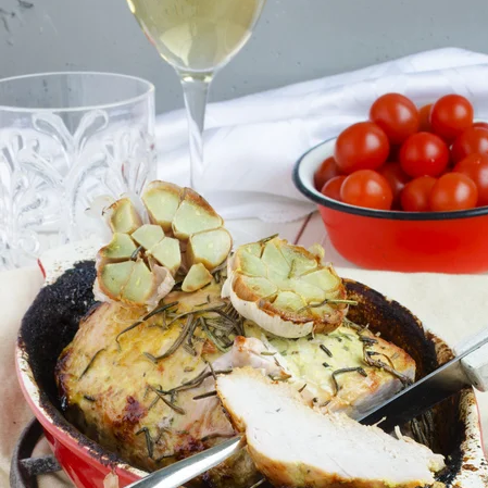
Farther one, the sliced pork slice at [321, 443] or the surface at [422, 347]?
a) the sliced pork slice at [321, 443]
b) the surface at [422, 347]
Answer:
b)
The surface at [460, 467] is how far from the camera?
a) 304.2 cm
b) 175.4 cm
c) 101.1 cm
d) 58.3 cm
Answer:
d)
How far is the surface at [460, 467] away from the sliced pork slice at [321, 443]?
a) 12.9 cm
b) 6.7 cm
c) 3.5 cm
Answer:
b)
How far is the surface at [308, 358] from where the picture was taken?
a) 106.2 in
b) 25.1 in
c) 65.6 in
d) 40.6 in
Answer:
b)
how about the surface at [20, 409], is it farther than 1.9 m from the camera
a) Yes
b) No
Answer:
b)
